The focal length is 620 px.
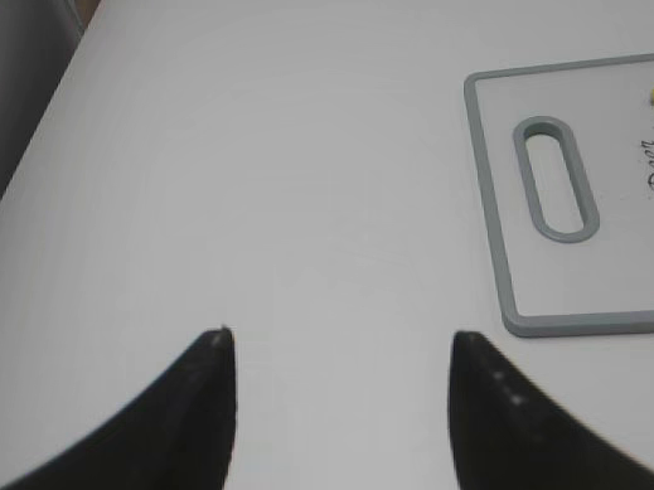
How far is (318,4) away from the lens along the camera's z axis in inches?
23.14

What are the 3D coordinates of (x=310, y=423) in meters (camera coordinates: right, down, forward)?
(-0.009, 0.098, 0.346)

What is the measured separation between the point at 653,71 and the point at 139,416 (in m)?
0.483

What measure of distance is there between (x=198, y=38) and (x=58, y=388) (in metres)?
0.352

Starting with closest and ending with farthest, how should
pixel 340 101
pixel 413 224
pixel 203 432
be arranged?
1. pixel 203 432
2. pixel 413 224
3. pixel 340 101

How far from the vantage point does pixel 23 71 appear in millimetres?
585

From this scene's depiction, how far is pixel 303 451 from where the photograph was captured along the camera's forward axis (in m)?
0.338

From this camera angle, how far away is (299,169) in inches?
18.16

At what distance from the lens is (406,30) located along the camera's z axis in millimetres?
541

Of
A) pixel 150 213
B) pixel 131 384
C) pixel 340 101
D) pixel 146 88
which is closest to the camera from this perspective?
pixel 131 384

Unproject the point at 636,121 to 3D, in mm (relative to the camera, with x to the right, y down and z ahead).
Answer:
(216, -86, 430)

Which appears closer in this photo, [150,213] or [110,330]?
[110,330]

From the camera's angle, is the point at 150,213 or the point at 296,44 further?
the point at 296,44

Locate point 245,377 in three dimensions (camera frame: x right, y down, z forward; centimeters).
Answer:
(-4.8, 7.7, 36.9)

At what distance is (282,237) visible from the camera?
42.6 cm

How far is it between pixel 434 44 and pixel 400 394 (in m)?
0.314

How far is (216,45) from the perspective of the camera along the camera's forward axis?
1.886 ft

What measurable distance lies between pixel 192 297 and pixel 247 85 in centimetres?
21.4

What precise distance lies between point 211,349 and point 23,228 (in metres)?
0.422

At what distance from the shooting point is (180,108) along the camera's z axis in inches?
20.75

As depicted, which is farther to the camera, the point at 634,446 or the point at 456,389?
the point at 634,446

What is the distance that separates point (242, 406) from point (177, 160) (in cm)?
21.7

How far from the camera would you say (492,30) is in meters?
0.521
